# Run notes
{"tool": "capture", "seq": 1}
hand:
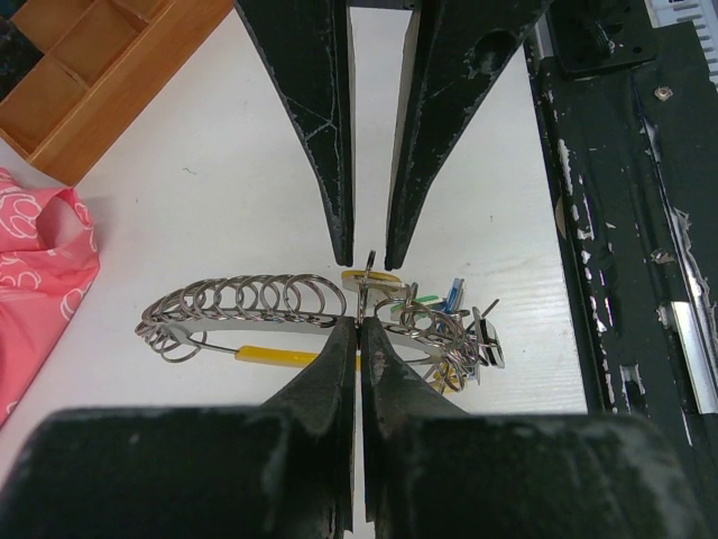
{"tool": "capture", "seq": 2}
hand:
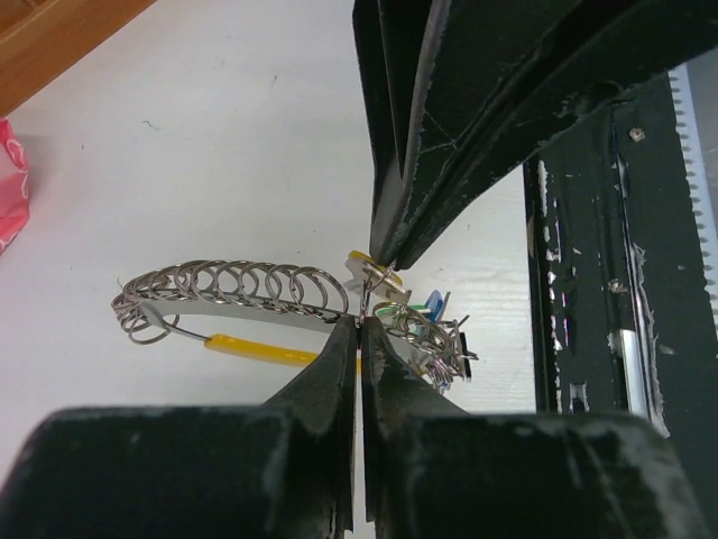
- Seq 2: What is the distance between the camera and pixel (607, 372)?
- 30.0 cm
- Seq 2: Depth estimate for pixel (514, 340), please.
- 30.9 cm
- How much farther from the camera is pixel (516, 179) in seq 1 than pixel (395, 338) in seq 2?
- 17.7 cm
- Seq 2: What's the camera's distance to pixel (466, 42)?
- 6.7 cm
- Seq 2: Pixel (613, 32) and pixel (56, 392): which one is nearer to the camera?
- pixel (613, 32)
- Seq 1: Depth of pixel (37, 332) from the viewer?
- 37.1 cm
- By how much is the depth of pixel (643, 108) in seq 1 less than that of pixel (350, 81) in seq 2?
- 4.8 cm
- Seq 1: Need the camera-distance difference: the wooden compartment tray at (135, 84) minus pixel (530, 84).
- 6.5 cm
